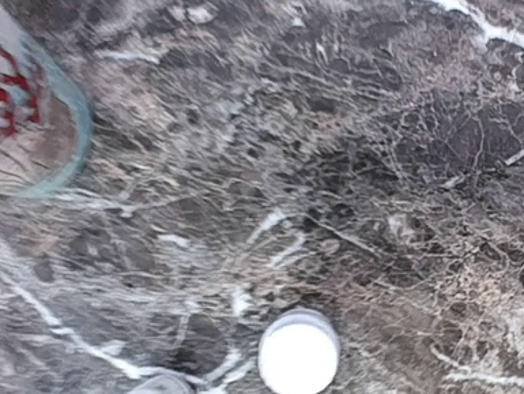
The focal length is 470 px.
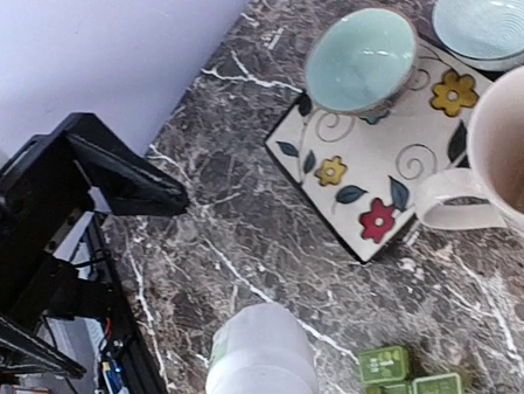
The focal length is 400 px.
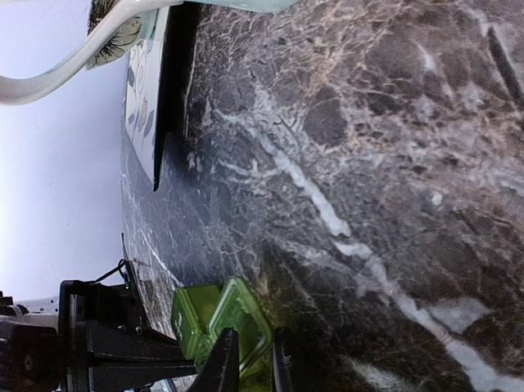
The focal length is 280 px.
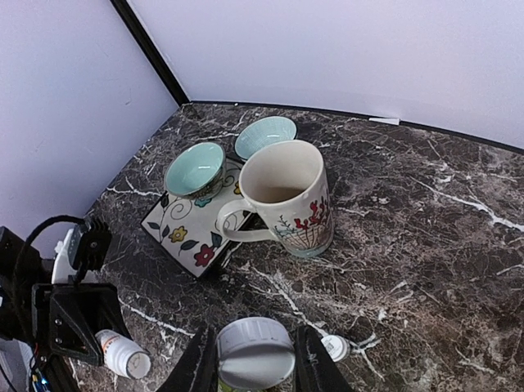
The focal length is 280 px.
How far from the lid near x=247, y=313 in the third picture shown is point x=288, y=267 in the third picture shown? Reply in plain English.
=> Just about 0.9 inches.
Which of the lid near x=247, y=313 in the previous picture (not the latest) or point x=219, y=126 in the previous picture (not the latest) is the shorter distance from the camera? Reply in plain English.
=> Closer: the lid near x=247, y=313 in the previous picture (not the latest)
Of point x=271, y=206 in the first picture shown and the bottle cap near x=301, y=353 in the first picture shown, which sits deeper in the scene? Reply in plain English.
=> Point x=271, y=206 in the first picture shown lies farther out.
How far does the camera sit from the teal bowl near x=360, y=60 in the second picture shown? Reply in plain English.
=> The camera is 15.2 inches from the teal bowl near x=360, y=60 in the second picture shown.
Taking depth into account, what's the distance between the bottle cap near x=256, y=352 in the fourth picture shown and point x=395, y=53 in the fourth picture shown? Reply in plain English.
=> About 18.5 inches, straight-line.
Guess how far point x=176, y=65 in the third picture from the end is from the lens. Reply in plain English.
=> About 26.6 inches.
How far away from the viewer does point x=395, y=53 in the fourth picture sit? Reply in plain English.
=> Its depth is about 14.9 inches.
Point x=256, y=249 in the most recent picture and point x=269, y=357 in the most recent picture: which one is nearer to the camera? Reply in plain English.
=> Point x=269, y=357 in the most recent picture is in front.
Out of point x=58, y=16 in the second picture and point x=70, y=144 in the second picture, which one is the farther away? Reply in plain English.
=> Point x=58, y=16 in the second picture.
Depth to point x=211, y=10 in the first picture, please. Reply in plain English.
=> 10.2 inches.
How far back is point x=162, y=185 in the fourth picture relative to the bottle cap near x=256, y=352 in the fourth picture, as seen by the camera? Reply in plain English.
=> It's 20.3 inches deeper.
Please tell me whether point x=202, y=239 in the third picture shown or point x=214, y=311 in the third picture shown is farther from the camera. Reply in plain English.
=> Probably point x=202, y=239 in the third picture shown.
